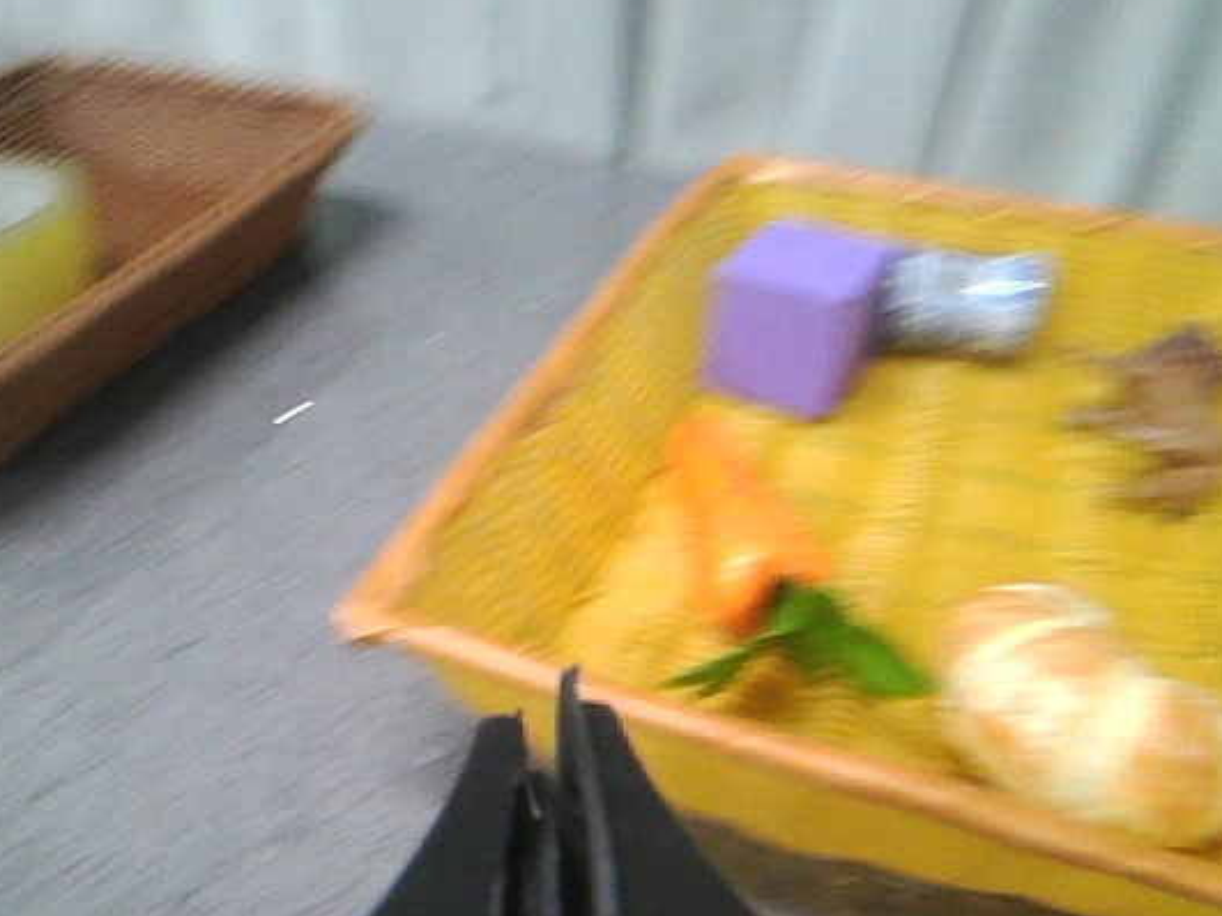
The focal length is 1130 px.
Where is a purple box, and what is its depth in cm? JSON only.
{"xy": [795, 298], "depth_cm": 47.7}
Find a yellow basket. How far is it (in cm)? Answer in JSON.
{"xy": [946, 486], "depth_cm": 47.7}
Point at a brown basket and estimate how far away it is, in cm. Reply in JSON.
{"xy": [201, 169], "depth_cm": 68.4}
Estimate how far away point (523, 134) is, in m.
0.784
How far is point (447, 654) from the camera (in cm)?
29.2
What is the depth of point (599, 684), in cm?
28.8
